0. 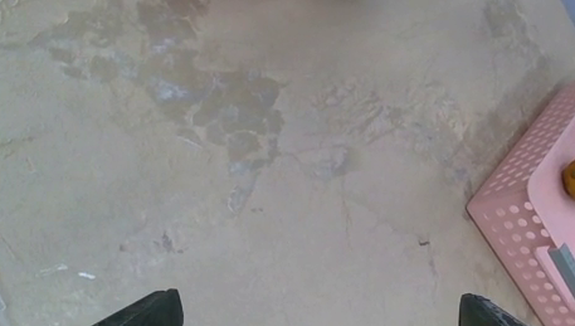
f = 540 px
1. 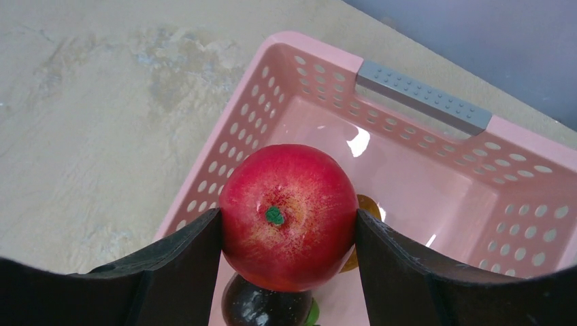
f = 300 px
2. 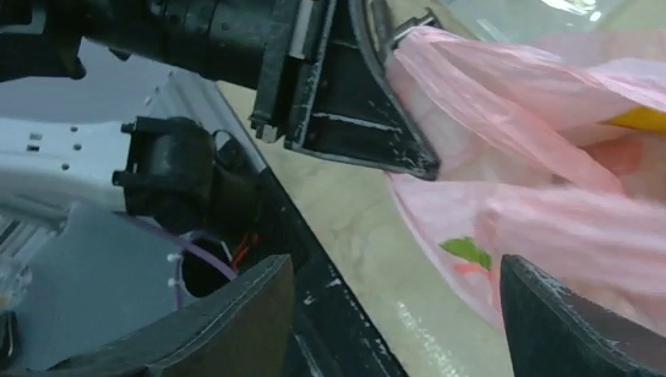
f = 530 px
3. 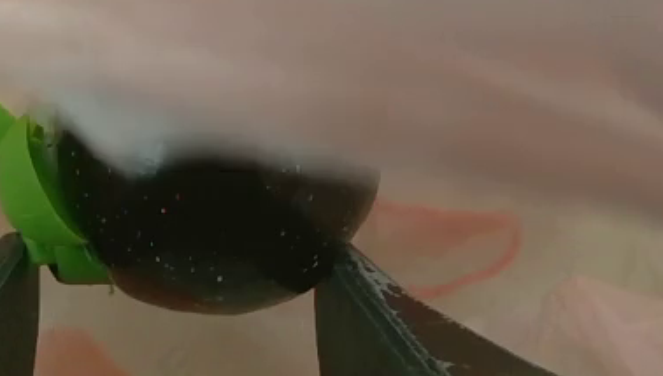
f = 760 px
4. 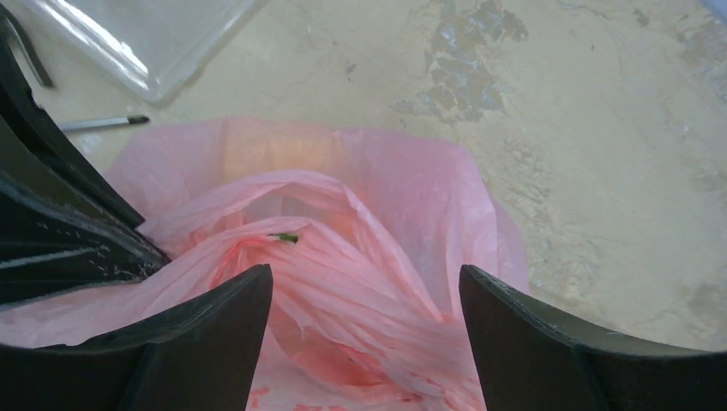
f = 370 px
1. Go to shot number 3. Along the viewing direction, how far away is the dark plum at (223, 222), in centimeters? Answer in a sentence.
Measured from the camera, the dark plum at (223, 222) is 11 cm away.
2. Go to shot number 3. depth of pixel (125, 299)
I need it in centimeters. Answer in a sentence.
The distance between the camera and pixel (125, 299) comes out to 20 cm.
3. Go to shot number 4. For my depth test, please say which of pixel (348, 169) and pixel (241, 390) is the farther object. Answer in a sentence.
Ranking pixel (348, 169) and pixel (241, 390) by depth, the farther comes out as pixel (348, 169).
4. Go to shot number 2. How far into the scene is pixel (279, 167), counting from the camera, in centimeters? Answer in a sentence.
The image puts pixel (279, 167) at a depth of 58 cm.
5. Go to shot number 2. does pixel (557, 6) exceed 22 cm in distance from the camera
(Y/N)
Y.
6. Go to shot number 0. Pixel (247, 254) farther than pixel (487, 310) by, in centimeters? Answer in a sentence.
The range offset of pixel (247, 254) beyond pixel (487, 310) is 27 cm.
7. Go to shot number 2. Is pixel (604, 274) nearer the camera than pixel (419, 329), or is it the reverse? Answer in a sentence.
Comparing pixel (604, 274) and pixel (419, 329), the smaller distance from the camera belongs to pixel (604, 274).
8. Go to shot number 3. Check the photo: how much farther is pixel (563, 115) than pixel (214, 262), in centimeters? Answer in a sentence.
Along the optical axis, pixel (563, 115) is offset behind pixel (214, 262) by 11 cm.
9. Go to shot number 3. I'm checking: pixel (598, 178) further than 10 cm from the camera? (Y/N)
Y.
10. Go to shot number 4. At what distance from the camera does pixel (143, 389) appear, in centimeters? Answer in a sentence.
The camera is separated from pixel (143, 389) by 7 cm.
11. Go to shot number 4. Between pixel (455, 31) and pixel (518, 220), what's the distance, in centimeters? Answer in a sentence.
Pixel (455, 31) and pixel (518, 220) sit about 20 cm from each other.
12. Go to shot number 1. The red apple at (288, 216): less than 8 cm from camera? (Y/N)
N.
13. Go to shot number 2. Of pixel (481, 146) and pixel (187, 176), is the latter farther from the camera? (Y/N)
Y.
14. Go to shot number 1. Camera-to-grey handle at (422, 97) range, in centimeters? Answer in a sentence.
From the lens, the grey handle at (422, 97) is about 17 cm away.
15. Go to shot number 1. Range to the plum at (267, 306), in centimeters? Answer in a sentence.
The depth of the plum at (267, 306) is 18 cm.
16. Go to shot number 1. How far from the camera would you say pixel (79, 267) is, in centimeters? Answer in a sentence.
The camera sees pixel (79, 267) at a depth of 28 cm.
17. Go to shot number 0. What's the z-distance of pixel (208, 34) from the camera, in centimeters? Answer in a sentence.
Relative to the camera, pixel (208, 34) sits at a depth of 43 cm.
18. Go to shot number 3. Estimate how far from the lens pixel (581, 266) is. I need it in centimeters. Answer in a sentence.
Relative to the camera, pixel (581, 266) sits at a depth of 22 cm.
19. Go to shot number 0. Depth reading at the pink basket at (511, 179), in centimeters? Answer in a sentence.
Seen from the camera, the pink basket at (511, 179) lies at a depth of 48 cm.
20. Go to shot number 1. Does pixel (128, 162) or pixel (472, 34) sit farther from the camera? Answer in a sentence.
Of the pair pixel (128, 162) and pixel (472, 34), the one farther out is pixel (128, 162).
